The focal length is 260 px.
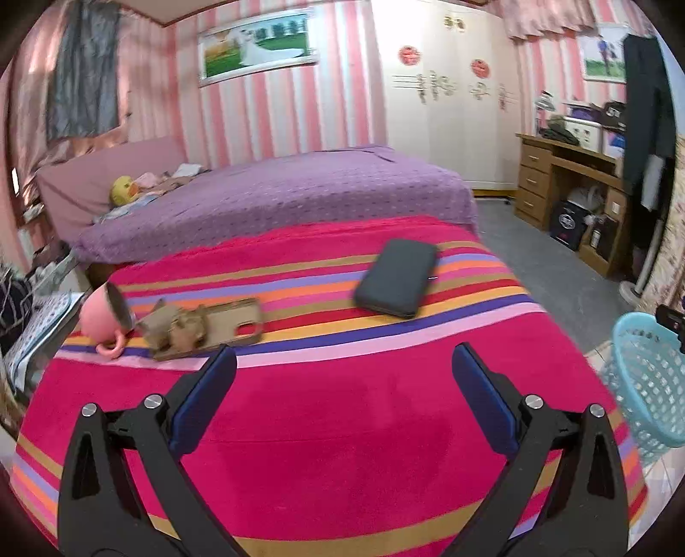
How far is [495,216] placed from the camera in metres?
1.959

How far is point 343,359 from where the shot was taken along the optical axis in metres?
0.241

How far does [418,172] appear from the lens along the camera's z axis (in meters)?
1.060

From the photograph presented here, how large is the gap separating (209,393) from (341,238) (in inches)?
14.26

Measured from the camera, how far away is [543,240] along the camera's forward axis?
5.037 ft

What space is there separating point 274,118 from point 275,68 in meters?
0.599

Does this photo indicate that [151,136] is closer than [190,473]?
No

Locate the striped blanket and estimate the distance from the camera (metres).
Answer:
(343, 411), 0.192 metres

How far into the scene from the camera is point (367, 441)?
16.7 centimetres

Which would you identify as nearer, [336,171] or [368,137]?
[336,171]

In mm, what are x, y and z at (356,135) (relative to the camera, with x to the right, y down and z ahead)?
(157, -1510, 2641)

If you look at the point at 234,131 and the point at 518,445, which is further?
the point at 234,131

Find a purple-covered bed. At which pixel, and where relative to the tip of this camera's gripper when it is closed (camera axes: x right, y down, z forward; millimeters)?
(278, 193), offset (-254, -352, 875)

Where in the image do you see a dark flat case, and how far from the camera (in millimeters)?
(396, 279), 320 millimeters

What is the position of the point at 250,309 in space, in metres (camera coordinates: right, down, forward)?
(-0.115, 0.046, 0.315)

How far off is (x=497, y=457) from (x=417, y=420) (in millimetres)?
73

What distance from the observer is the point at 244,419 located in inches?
7.31

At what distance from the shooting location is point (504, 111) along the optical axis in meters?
1.973

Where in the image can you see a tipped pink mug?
(105, 315)

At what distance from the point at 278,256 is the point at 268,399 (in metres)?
0.242

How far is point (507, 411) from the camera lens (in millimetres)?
61
